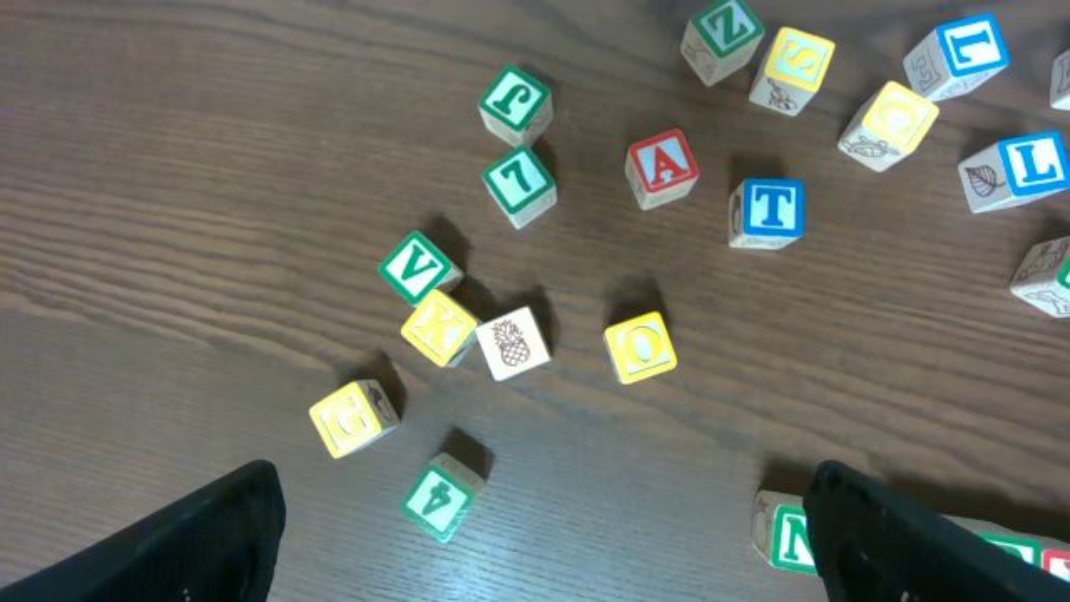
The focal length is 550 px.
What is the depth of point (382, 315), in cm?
31.7
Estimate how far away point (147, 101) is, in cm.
34.7
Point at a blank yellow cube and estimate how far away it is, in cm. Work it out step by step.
Pixel: (355, 417)
Edge pixels: (321, 434), (387, 398)
Size in pixels = sqrt((387 - 321)^2 + (434 - 398)^2) = 75 px
Physical size: about 3.8 cm
Depth = focal length * physical size / size in pixels = 550 * 3.8 / 75 = 27.9 cm
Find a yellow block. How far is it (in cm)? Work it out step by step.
Pixel: (900, 116)
Edge pixels: (874, 100), (925, 132)
Size in pixels = sqrt((925 - 874)^2 + (132 - 100)^2) = 60 px
Physical size: about 3.0 cm
Depth = focal length * physical size / size in pixels = 550 * 3.0 / 60 = 27.5 cm
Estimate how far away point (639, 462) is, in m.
0.297
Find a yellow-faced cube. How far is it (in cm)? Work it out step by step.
Pixel: (637, 340)
Edge pixels: (610, 358), (669, 338)
Size in pixels = sqrt((669 - 610)^2 + (358 - 338)^2) = 62 px
Physical size: about 3.1 cm
Depth = focal length * physical size / size in pixels = 550 * 3.1 / 62 = 27.5 cm
